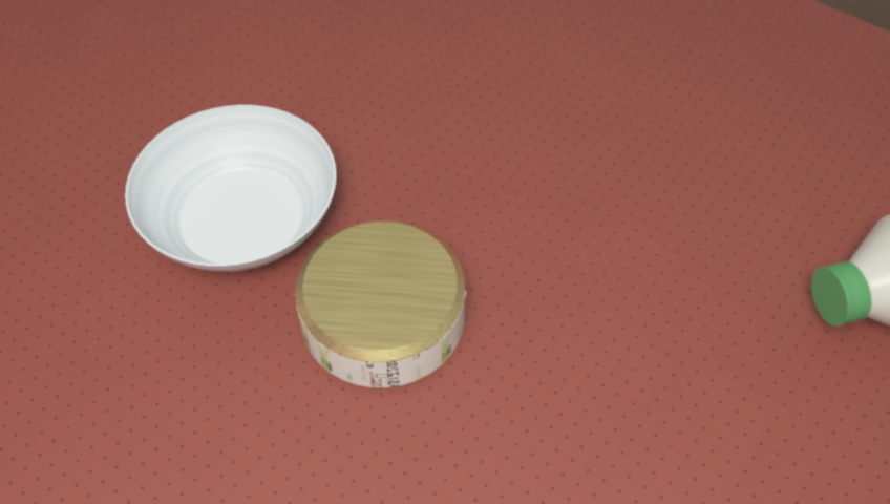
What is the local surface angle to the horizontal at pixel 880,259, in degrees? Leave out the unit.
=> 35
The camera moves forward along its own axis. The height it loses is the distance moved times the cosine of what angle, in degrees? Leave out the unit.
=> 36
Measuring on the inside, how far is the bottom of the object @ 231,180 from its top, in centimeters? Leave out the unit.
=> 3.1
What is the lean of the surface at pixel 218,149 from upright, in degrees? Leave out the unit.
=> 40
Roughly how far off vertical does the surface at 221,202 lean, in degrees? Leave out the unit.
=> 90
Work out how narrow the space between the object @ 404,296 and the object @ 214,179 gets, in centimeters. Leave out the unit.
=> 0.8
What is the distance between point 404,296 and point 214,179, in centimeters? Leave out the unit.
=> 15.4
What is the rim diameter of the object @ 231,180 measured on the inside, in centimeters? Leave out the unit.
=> 11.0
